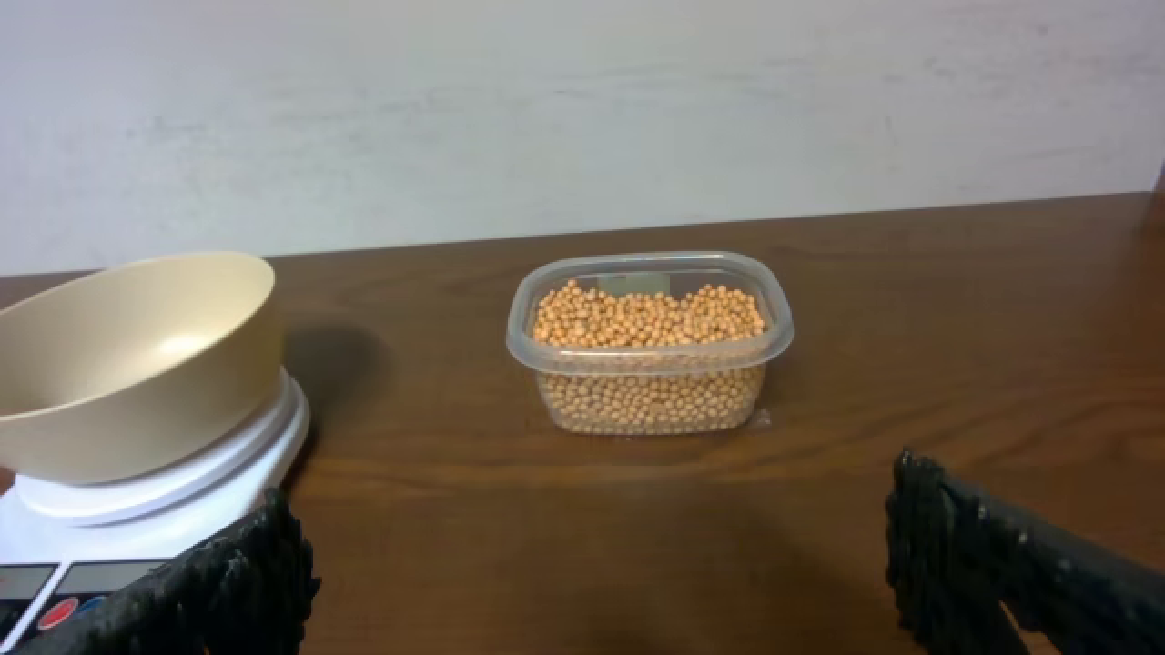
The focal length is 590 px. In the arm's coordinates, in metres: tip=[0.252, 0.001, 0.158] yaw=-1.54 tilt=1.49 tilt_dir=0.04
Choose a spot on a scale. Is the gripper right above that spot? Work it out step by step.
Scale: pixel (91, 535)
Spot straight below the gripper: below the image
Gap right in the image ≈ -0.254 m
Gap up in the image ≈ 0.136 m
Image right, in the arm's axes = (cos(yaw), sin(yaw)) = (cos(-1.54), sin(-1.54)) = (0.031, -1.000)
Image up, in the arm's axes = (-sin(yaw), cos(yaw)) = (1.000, 0.031)
Move = gap right × image right + gap up × image up = -0.254 × (0.031, -1.000) + 0.136 × (1.000, 0.031) = (0.128, 0.258) m
Goal = tip + move = (0.252, 0.001) + (0.128, 0.258) = (0.380, 0.259) m
Distance to move = √(0.128² + 0.258²) = 0.288 m
Lined up (within 0.02 m)? 0.288 ≥ 0.02, so no
